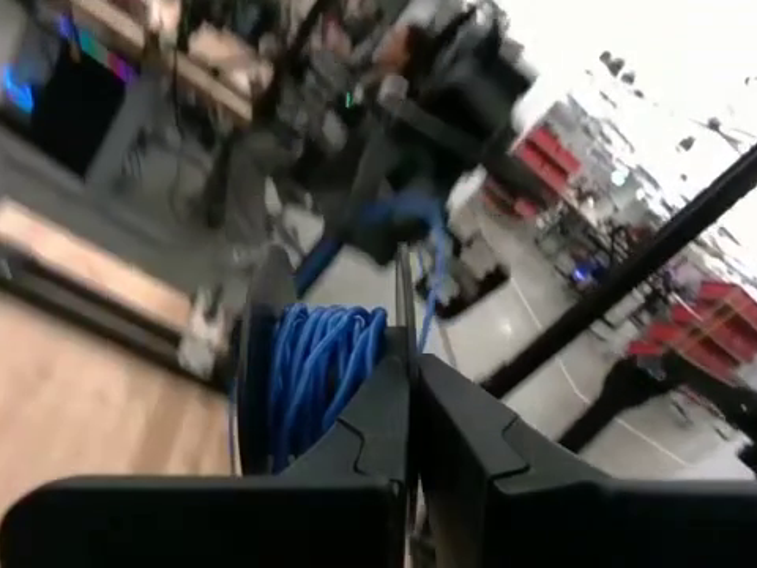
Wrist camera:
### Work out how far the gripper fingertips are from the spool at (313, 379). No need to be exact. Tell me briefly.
The spool at (313, 379) sits 2 cm from the gripper's fingertips.

